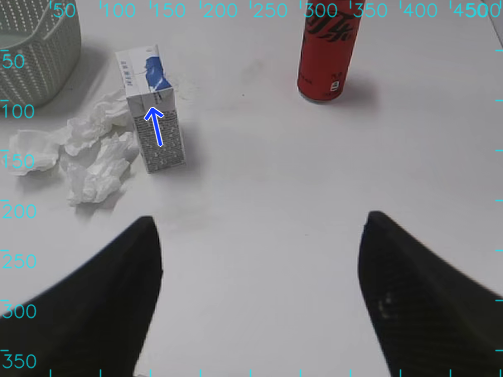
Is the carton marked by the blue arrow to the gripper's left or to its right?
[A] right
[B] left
B

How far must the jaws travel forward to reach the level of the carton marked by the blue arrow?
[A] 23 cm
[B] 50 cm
A

